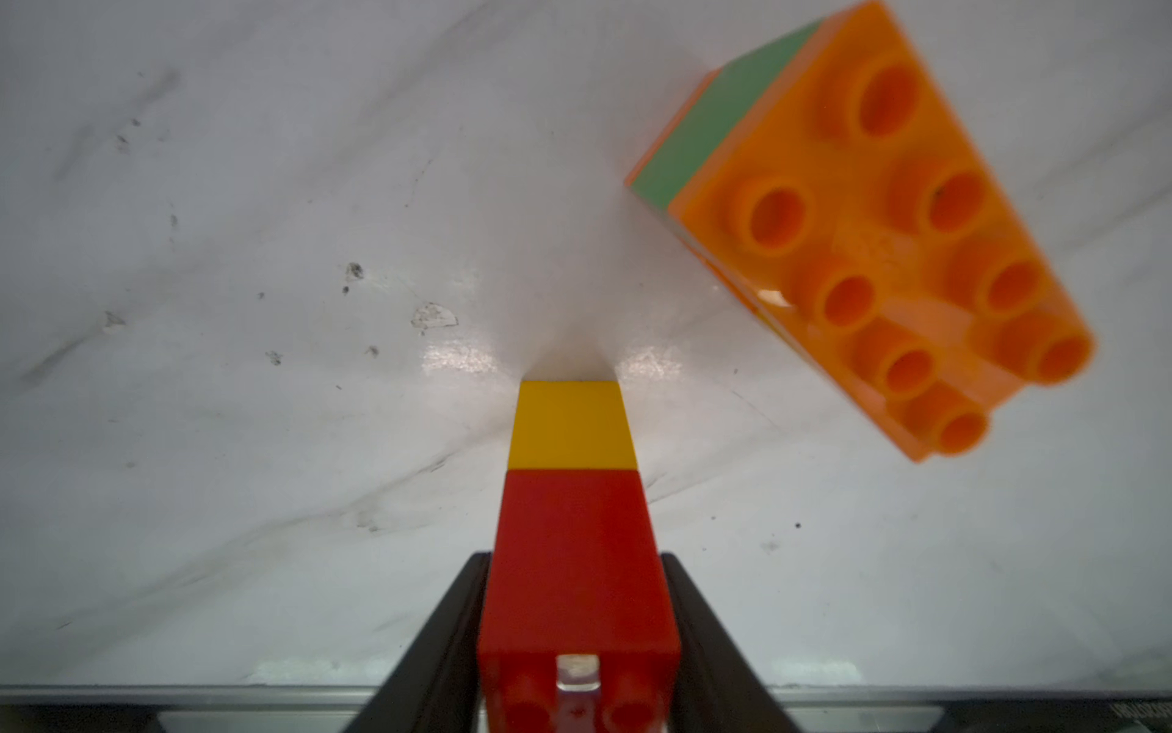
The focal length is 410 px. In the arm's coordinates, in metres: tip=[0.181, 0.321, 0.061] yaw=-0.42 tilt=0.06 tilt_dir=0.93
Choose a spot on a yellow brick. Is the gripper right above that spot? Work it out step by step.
Yellow brick: pixel (571, 431)
Spot straight below the gripper: (573, 446)
Offset right in the image: about -0.001 m
Offset up in the image: about 0.024 m
Image right, in the arm's axes = (cos(yaw), sin(yaw)) = (cos(-0.42), sin(-0.42)) = (0.913, -0.408)
Image up, in the arm's axes = (-sin(yaw), cos(yaw)) = (0.408, 0.913)
Move = offset right * image right + offset up * image up = -0.001 * (0.913, -0.408) + 0.024 * (0.408, 0.913) = (0.009, 0.022) m
Target = tip + move = (0.181, 0.321) + (0.009, 0.022) = (0.190, 0.343) m
Length of the move = sqrt(0.009^2 + 0.022^2) = 0.024 m
Lined up (within 0.02 m)? 0.024 >= 0.02, so no
